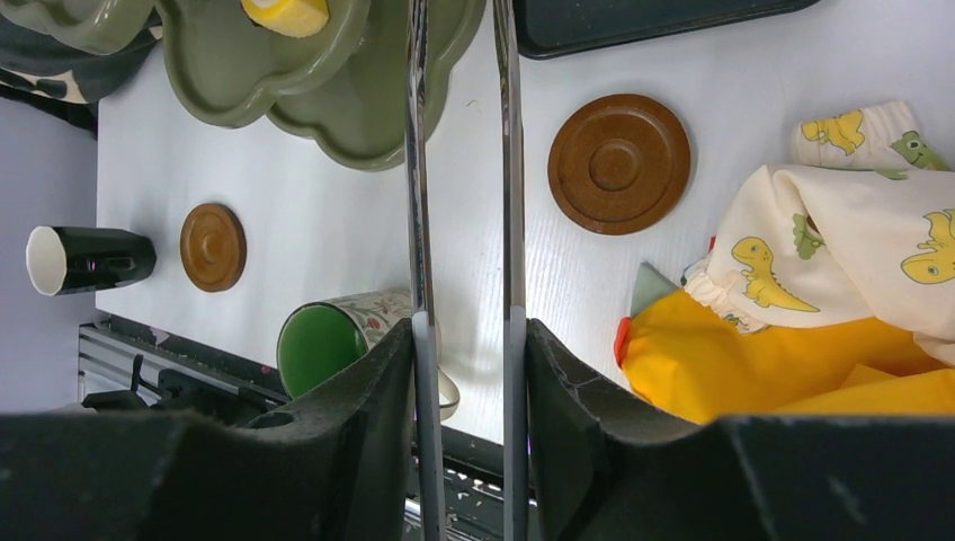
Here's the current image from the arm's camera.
(1) The brown saucer seen at [618, 166] width, in centimeters? Digits only.
Solution: 10.7
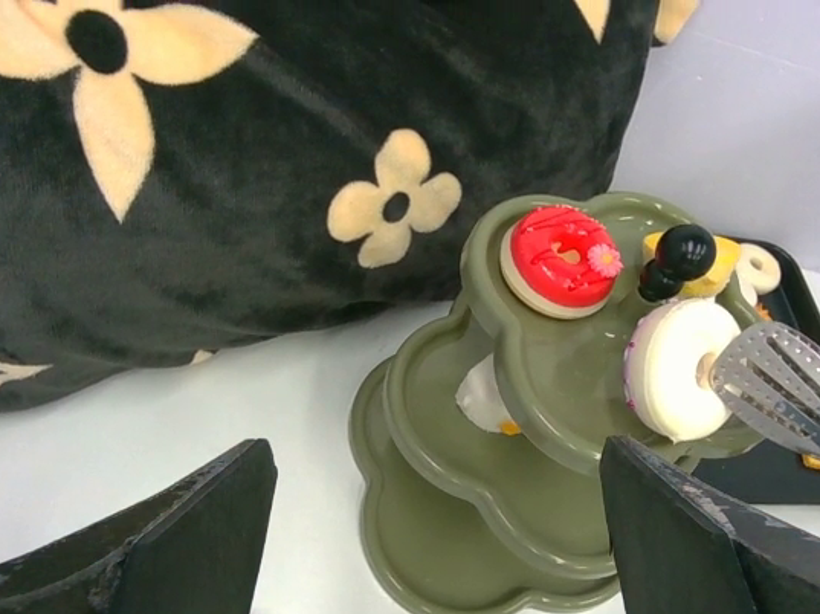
(2) The red donut seen at [558, 258] width, in centimeters? Digits only.
Solution: 6.4
